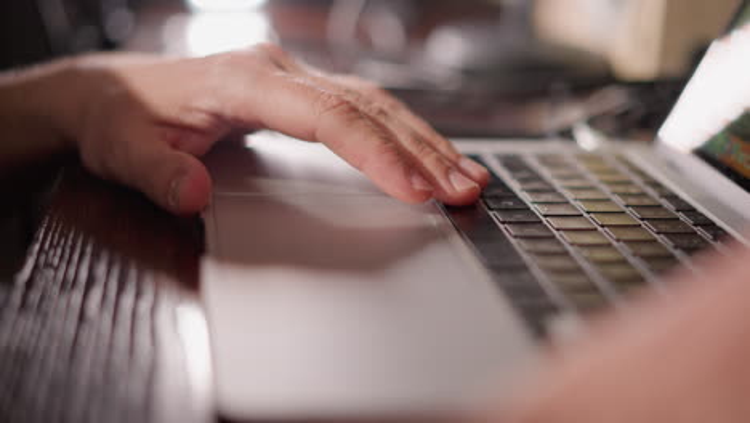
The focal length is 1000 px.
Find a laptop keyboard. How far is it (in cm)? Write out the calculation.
Location: (579, 231)
Opposite edges: (460, 231), (726, 234)
Span in the image = √((726 − 460)² + (234 − 231)²) = 266 px
Physical span ≈ 10.4 cm
Distance = focal length × physical span ÷ span in the image = 1000 × 10.4 ÷ 266 = 39.1 cm
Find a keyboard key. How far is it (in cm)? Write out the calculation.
Location: (601, 253)
Opposite edges: (579, 250), (624, 257)
Span in the image = √((624 − 579)² + (257 − 250)²) = 46 px
Physical span ≈ 1.7 cm
Distance = focal length × physical span ÷ span in the image = 1000 × 1.7 ÷ 46 = 37.0 cm
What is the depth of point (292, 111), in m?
0.41
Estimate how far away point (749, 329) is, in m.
0.26
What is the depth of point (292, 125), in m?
0.41
